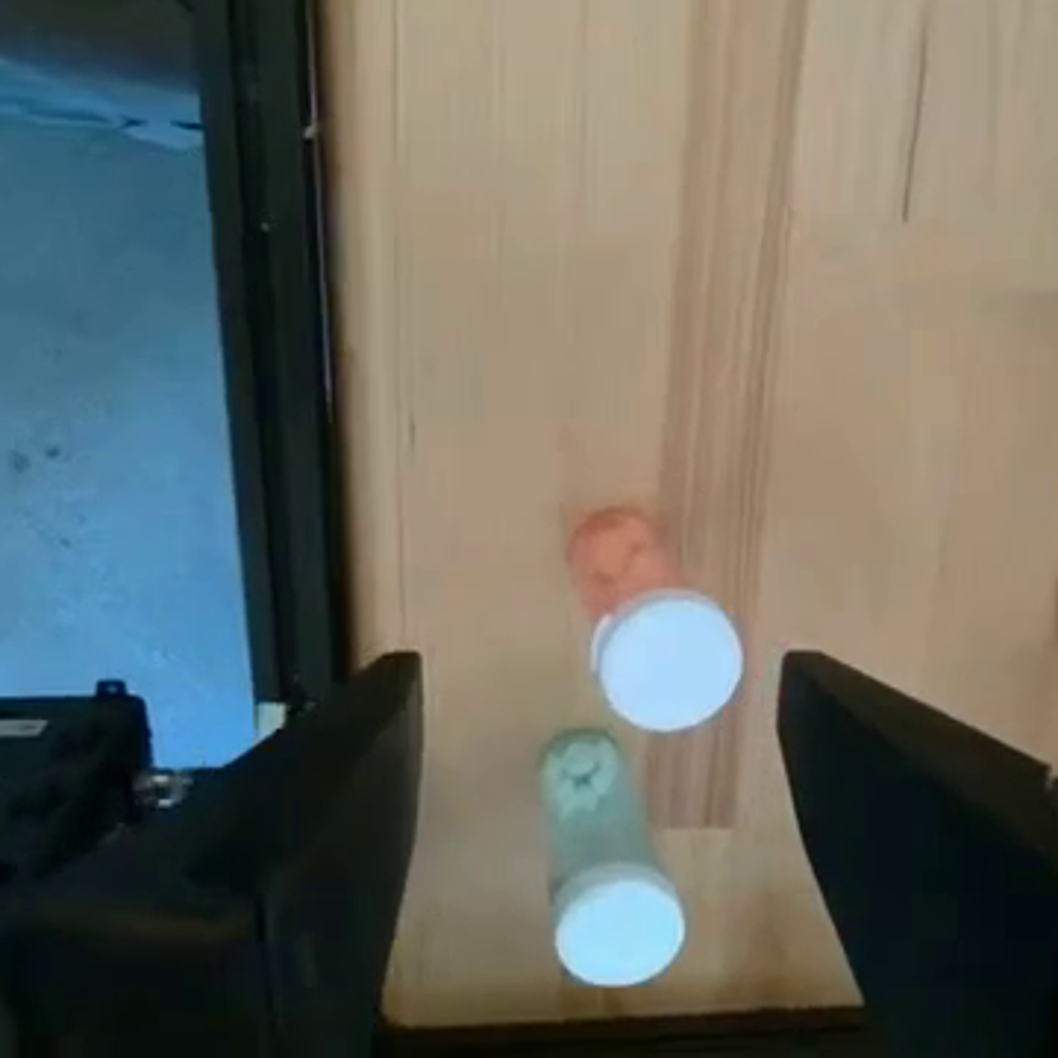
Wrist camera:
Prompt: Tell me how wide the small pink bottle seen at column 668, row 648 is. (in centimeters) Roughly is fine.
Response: 2 cm

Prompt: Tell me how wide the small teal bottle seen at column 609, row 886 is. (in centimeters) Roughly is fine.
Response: 2 cm

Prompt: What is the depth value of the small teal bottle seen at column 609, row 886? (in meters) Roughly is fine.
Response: 0.19 m

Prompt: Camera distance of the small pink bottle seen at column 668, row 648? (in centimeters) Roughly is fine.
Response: 17 cm

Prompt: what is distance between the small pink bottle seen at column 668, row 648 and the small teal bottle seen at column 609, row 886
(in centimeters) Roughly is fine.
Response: 5 cm

